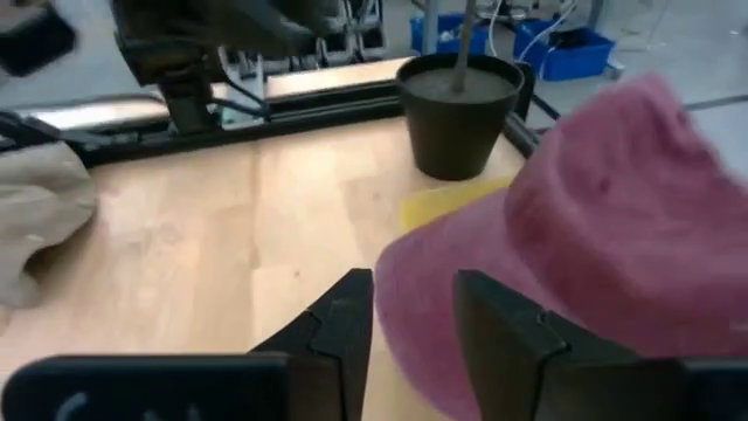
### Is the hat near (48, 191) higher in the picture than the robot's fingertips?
yes

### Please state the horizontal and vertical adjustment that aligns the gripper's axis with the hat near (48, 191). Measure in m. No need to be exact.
left by 0.32 m and down by 0.05 m

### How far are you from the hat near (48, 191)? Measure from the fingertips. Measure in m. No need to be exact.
0.40 m

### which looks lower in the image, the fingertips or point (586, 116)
the fingertips

